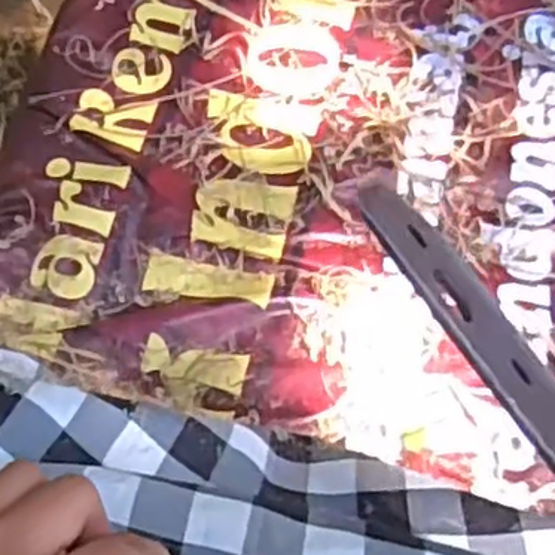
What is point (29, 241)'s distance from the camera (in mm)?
740

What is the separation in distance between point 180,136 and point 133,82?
7.4cm

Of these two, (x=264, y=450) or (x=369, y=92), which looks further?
(x=369, y=92)

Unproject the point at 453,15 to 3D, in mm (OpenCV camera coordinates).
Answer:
(165, -249, 869)

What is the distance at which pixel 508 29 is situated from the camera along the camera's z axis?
872mm

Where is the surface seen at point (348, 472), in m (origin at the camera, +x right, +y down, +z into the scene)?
(0.042, 0.118, 0.581)

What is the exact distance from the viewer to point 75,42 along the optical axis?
81.9 cm

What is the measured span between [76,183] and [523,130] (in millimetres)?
400

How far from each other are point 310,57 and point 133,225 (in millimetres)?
236

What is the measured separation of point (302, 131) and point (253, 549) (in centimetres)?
43.0

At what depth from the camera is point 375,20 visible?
2.820 feet

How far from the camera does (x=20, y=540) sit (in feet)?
0.919

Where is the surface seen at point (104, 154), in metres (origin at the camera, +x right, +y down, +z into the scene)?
(-0.151, -0.108, 0.780)

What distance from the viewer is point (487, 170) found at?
801 mm

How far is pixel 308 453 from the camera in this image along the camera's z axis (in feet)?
1.984

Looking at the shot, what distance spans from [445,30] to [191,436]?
496mm

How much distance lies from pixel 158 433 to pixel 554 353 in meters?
0.340

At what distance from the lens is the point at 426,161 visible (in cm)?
79.8

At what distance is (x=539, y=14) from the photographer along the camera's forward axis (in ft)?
2.902

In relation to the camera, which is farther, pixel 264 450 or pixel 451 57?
pixel 451 57
